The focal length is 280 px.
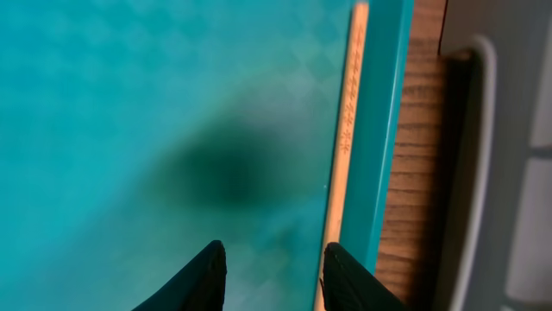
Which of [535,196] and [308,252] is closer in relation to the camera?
[535,196]

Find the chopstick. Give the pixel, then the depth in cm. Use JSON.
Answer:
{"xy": [346, 148], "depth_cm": 13.5}

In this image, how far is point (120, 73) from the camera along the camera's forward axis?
12.8cm

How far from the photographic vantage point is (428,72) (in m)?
0.142

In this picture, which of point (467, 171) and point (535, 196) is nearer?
point (535, 196)

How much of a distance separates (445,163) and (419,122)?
0.026 metres

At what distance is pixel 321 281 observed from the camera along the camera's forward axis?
13.7cm

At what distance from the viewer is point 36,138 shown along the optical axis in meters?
0.125

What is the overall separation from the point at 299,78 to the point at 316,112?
1.9cm

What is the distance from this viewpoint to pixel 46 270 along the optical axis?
0.127m

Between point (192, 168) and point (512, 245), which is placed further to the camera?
point (192, 168)

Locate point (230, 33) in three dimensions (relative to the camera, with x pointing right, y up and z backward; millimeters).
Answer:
(-20, 57, -132)

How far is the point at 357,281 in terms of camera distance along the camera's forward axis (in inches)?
2.59

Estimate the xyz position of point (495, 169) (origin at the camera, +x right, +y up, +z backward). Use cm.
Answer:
(8.5, -0.6, -10.6)

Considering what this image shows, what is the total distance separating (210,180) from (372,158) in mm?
77

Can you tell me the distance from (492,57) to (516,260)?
7.8 cm

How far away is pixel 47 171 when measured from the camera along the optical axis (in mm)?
126

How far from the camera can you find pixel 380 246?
0.142 m
